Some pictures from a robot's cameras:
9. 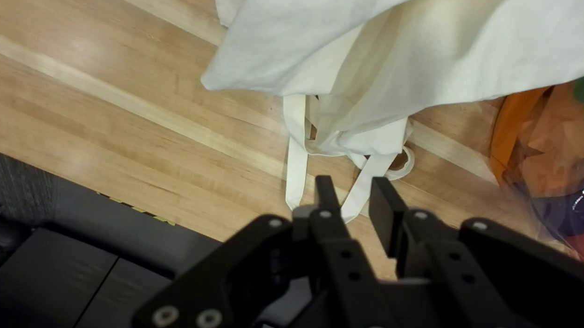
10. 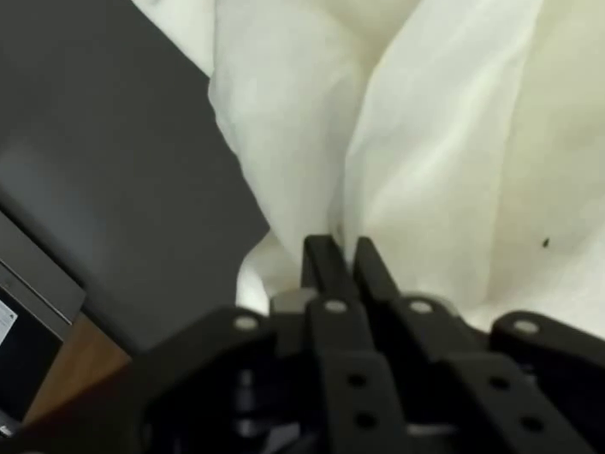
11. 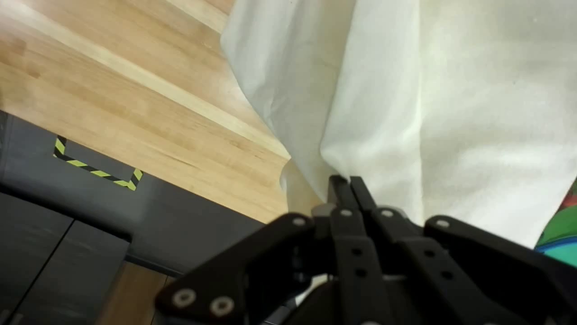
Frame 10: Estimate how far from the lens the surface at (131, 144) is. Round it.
8 feet
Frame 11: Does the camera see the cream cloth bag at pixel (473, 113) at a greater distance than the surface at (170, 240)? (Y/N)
N
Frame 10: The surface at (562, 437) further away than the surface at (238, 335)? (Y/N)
N
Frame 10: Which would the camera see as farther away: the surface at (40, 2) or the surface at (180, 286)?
the surface at (180, 286)
